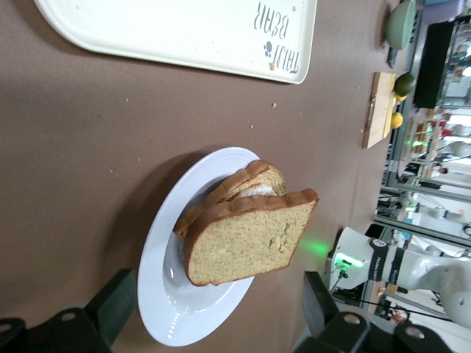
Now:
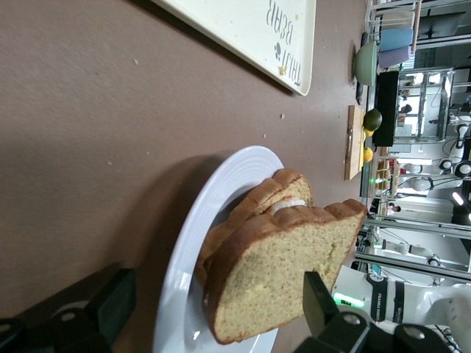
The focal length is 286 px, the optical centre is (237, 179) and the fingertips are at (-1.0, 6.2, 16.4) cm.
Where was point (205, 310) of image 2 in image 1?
[183, 263]
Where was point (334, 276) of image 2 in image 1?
[293, 245]
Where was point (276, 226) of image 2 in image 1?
[230, 212]
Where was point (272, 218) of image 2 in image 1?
[231, 204]
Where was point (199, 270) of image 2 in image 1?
[179, 236]
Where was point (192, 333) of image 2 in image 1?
[178, 275]
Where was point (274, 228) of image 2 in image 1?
[228, 213]
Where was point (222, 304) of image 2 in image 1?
[192, 261]
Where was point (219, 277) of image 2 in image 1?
[189, 243]
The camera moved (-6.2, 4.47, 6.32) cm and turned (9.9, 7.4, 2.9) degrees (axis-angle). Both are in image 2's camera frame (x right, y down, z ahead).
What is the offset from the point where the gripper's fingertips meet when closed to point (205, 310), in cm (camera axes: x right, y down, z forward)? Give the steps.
Match in image 1: (183, 263)
Lens distortion: small
Without the rotation = (183, 263) rotated by (-9.9, -7.4, -2.9) degrees = (144, 328)
Parallax in x = 144 - 205 = -61 px
Pixels from centre = 144 - 237 = -93 px
Depth = (focal length * move right - pixels from centre * move ahead) / parallax = (286 * (-6.2) - (-93) * 6.32) / (-61) = (-1773.2 - (-587.76)) / (-61) = -1185.44 / (-61) = 19.4 cm
Right of the camera = (x - centre x) * depth / focal length = (205 - 237) * 19.4 / 286 = -2.2 cm
Down from the camera = (y - centre y) * depth / focal length = (310 - 179) * 19.4 / 286 = 8.9 cm
Offset = (right, down, depth) - fingertips = (-2.2, 8.9, 19.4) - (-1.0, 6.2, 16.4) = (-1.2, 2.7, 3.0) cm
Between the fingers? no
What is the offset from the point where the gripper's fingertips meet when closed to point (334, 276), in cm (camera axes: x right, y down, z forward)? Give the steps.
Match in image 1: (293, 245)
Lens distortion: small
Without the rotation = (293, 245) rotated by (-9.9, -7.4, -2.9) degrees = (262, 296)
Parallax in x = 262 - 334 = -72 px
Pixels from centre = 262 - 237 = 25 px
Depth = (focal length * move right - pixels from centre * move ahead) / parallax = (286 * (-6.2) - 25 * 6.32) / (-72) = (-1773.2 - 158) / (-72) = -1931.2 / (-72) = 26.8 cm
Right of the camera = (x - centre x) * depth / focal length = (334 - 237) * 26.8 / 286 = 9.1 cm
Down from the camera = (y - centre y) * depth / focal length = (276 - 179) * 26.8 / 286 = 9.1 cm
Offset = (right, down, depth) - fingertips = (9.1, 9.1, 26.8) - (-1.0, 6.2, 16.4) = (10.1, 2.9, 10.4) cm
Between the fingers? no
